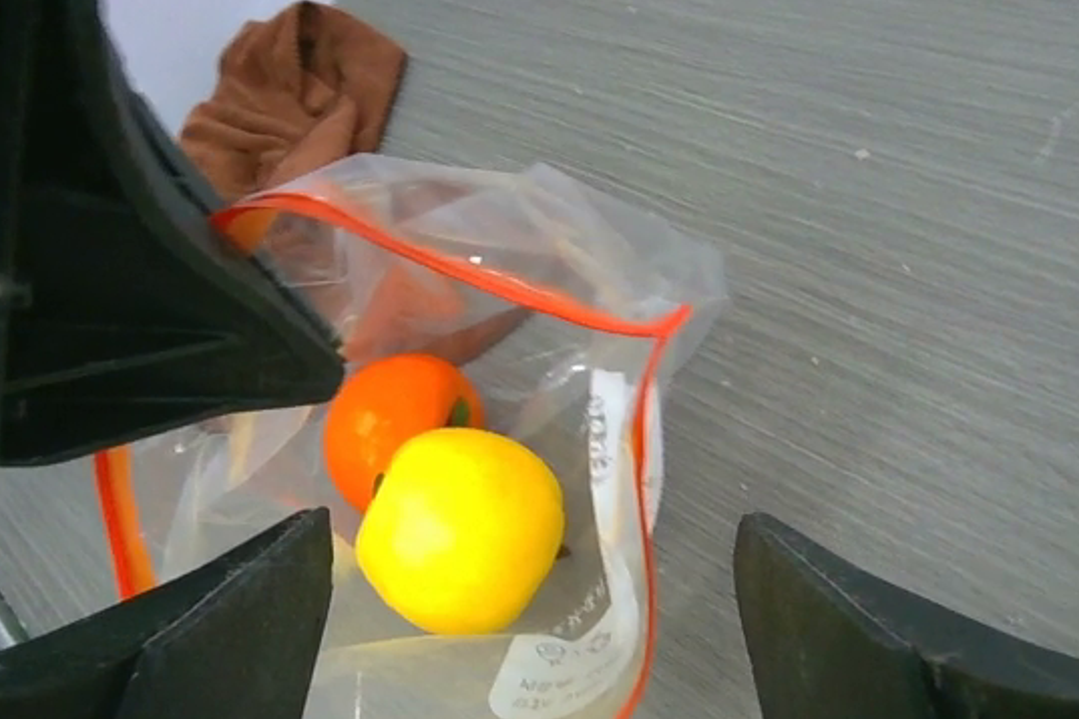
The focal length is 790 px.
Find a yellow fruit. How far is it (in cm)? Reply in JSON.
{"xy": [461, 535], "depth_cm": 27.7}
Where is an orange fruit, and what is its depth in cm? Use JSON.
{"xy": [412, 394], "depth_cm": 34.6}
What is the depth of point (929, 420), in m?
0.34
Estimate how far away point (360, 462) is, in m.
0.34
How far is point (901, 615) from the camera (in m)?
0.09
